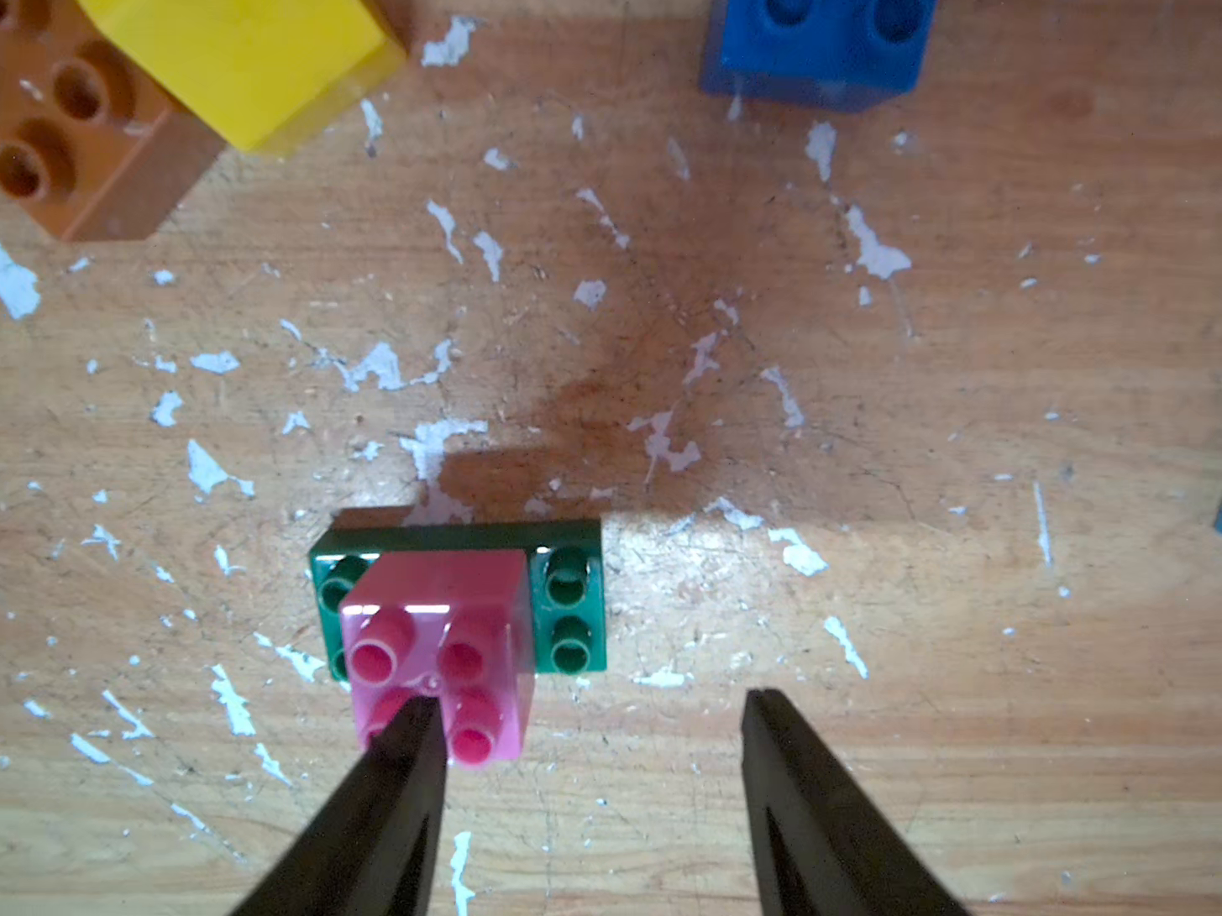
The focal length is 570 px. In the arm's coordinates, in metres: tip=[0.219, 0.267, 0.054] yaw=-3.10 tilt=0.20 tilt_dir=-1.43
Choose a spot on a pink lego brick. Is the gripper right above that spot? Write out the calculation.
Pink lego brick: pixel (439, 609)
Going straight down, the gripper lands at: (599, 617)
Gap right in the image ≈ -0.028 m
Gap up in the image ≈ 0.013 m
Image right, in the arm's axes = (cos(yaw), sin(yaw)) = (cos(-3.10), sin(-3.10)) = (-0.999, -0.042)
Image up, in the arm's axes = (-sin(yaw), cos(yaw)) = (0.042, -0.999)
Move = gap right × image right + gap up × image up = -0.028 × (-0.999, -0.042) + 0.013 × (0.042, -0.999) = (0.029, -0.012) m
Goal = tip + move = (0.219, 0.267) + (0.029, -0.012) = (0.248, 0.255) m
Length of the move = √(0.029² + (-0.012)²) = 0.031 m
Lined up (within 0.02 m)? 0.031 ≥ 0.02, so no
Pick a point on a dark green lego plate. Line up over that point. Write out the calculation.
Dark green lego plate: pixel (563, 549)
Going straight down, the gripper lands at: (599, 617)
Gap right in the image ≈ -0.007 m
Gap up in the image ≈ 0.014 m
Image right, in the arm's axes = (cos(yaw), sin(yaw)) = (cos(-3.10), sin(-3.10)) = (-0.999, -0.042)
Image up, in the arm's axes = (-sin(yaw), cos(yaw)) = (0.042, -0.999)
Move = gap right × image right + gap up × image up = -0.007 × (-0.999, -0.042) + 0.014 × (0.042, -0.999) = (0.008, -0.014) m
Goal = tip + move = (0.219, 0.267) + (0.008, -0.014) = (0.227, 0.253) m
Length of the move = √(0.008² + (-0.014)²) = 0.016 m
Already lined up (within 0.02 m)? 0.016 < 0.02, so yes
